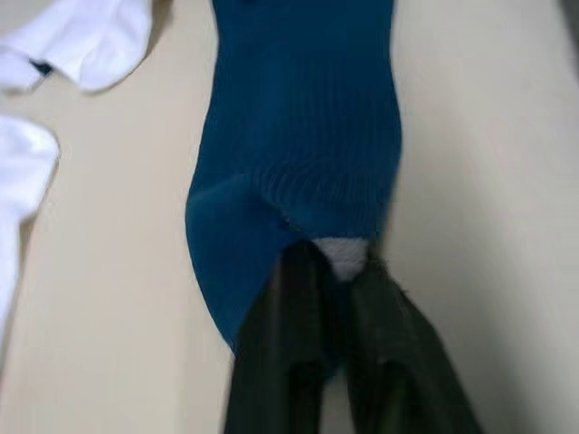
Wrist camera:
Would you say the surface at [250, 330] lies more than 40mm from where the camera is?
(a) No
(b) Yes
(b)
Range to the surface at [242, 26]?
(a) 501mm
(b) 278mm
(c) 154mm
(c)
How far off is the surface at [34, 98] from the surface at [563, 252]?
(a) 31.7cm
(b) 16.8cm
(a)
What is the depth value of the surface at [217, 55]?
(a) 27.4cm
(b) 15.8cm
(b)
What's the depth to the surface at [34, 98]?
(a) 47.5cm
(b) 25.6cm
(b)
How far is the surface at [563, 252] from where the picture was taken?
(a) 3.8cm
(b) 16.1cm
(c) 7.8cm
(c)
